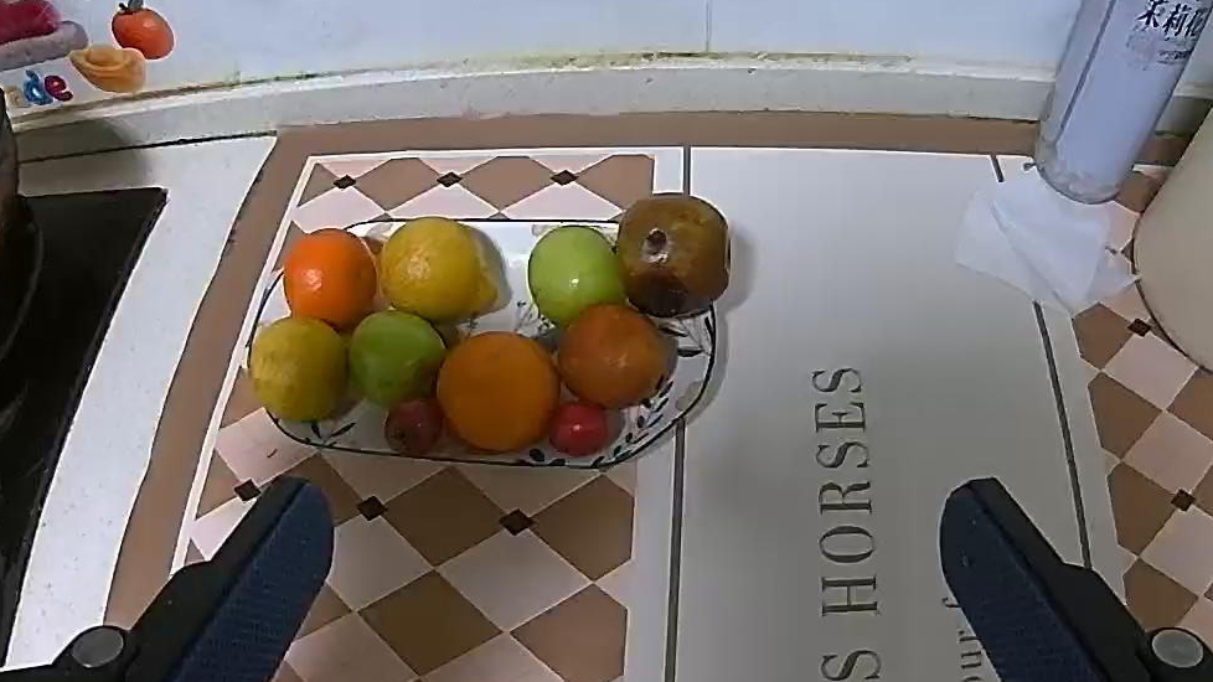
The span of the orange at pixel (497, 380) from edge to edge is six centimetres.
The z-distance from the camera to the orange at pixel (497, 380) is thirty-seven centimetres.
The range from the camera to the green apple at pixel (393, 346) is thirty-nine centimetres.
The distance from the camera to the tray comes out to forty-one centimetres.
